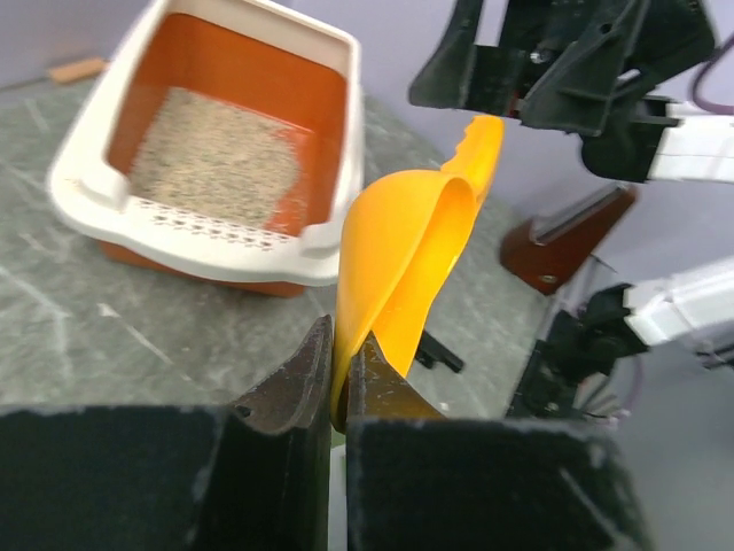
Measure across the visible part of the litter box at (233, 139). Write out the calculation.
Real size ≈ 28.9 cm
Opposite edges: (82, 107), (363, 168)
Apparent size = √((363 - 82)² + (168 - 107)²) = 288 px
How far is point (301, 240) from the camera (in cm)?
44.4
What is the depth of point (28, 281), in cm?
43.3
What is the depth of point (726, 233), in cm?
70.2
